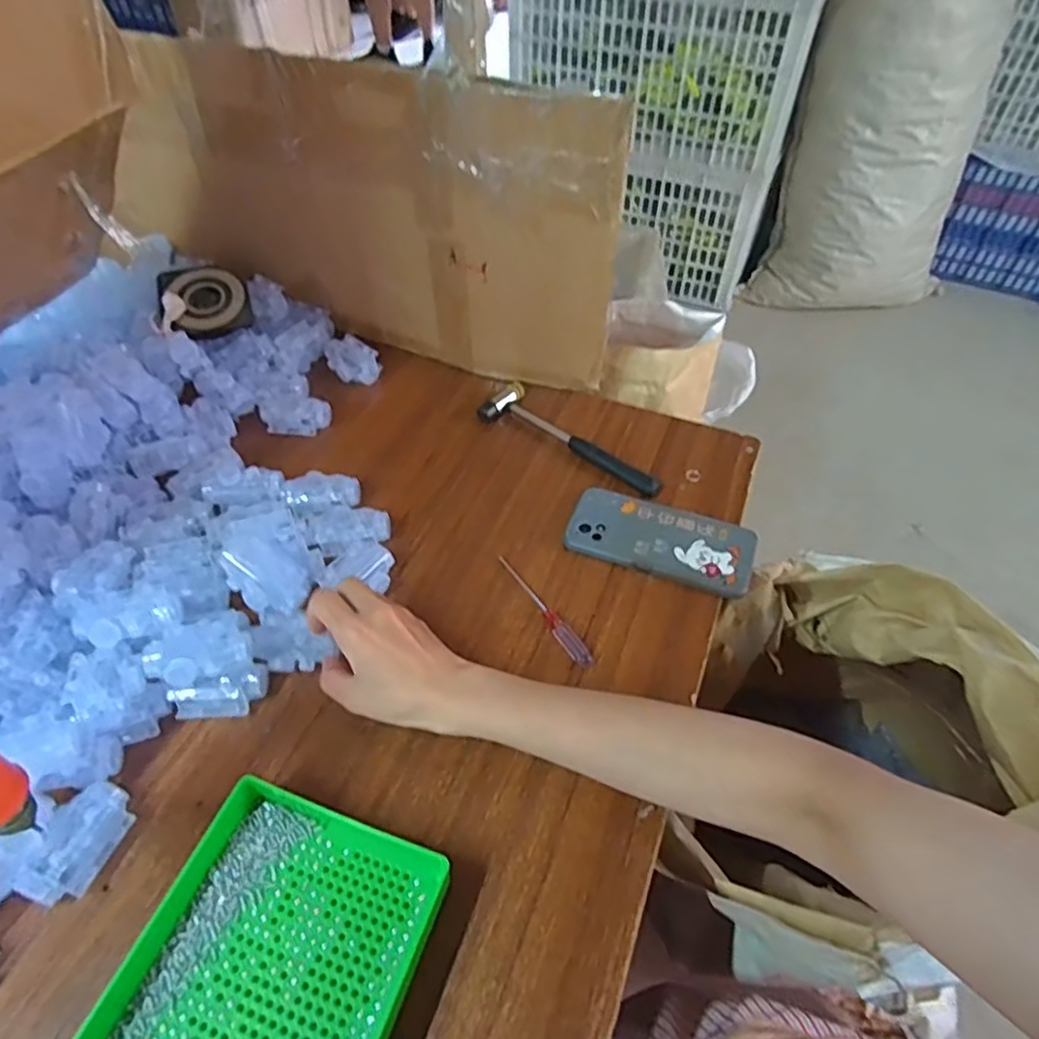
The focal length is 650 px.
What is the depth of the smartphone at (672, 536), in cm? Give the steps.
Edges: (571, 513), (752, 568)
Actual size parallel to the image plane ≈ 17.2 cm
Apparent size = sqrt((752 - 571)^2 + (568 - 513)^2) = 189 px
Depth = focal length * actual size / apparent size = 650 * 17.2 / 189 = 59.2 cm
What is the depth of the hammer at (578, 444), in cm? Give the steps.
Edges: (484, 401), (661, 485)
Actual size parallel to the image plane ≈ 20.2 cm
Apparent size = sqrt((661 - 484)^2 + (485 - 401)^2) = 196 px
Depth = focal length * actual size / apparent size = 650 * 20.2 / 196 = 67.0 cm
